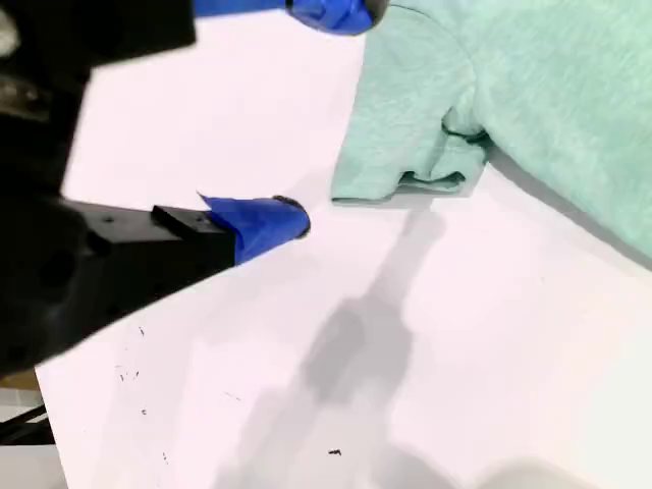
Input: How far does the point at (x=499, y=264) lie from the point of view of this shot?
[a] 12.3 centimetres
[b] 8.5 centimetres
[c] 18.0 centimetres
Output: a
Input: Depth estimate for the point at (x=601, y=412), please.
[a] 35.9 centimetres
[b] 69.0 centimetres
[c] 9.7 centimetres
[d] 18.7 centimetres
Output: c
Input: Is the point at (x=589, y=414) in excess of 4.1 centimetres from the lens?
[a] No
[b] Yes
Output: b
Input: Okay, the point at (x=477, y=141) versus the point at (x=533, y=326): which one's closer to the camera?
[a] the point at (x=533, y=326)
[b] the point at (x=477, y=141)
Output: a
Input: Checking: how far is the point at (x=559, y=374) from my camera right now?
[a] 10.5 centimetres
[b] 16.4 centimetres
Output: a
